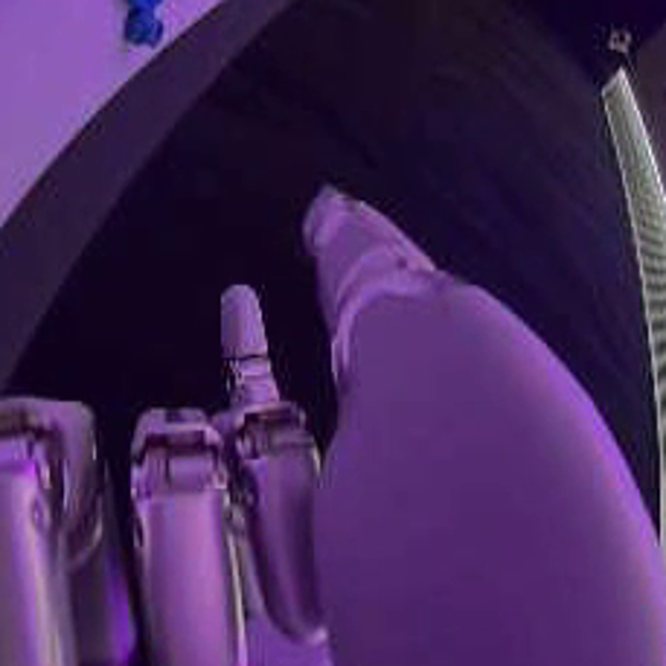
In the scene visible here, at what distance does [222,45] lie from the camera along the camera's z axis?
40.1 cm

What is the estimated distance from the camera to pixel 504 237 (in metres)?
1.03

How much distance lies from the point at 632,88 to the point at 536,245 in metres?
1.65

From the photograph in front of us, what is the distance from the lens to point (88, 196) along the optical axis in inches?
11.12

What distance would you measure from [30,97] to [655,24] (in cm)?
297.0

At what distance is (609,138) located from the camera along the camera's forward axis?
5.797 ft

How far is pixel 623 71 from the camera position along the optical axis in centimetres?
187.0

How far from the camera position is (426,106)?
3.539 ft

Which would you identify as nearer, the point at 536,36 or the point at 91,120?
the point at 91,120

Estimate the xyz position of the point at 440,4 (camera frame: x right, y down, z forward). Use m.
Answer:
(0.432, -1.105, 1.397)

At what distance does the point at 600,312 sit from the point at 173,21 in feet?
4.43

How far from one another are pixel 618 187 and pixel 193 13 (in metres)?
2.03

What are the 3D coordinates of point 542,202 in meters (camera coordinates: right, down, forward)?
(0.696, -0.363, 1.181)

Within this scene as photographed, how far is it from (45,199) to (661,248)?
1916 millimetres

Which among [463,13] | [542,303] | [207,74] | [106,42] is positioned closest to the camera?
[106,42]

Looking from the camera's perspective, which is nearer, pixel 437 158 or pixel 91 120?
pixel 91 120

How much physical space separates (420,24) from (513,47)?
632mm

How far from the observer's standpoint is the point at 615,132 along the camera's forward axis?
1796 mm

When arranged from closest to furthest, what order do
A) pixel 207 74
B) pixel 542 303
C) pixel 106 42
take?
pixel 106 42 → pixel 207 74 → pixel 542 303

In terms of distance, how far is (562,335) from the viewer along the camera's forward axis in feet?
3.29

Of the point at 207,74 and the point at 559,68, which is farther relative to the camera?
the point at 559,68

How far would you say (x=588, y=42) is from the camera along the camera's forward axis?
77.56 inches

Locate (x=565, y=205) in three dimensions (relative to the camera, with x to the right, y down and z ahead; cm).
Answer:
(83.6, -38.6, 124.9)
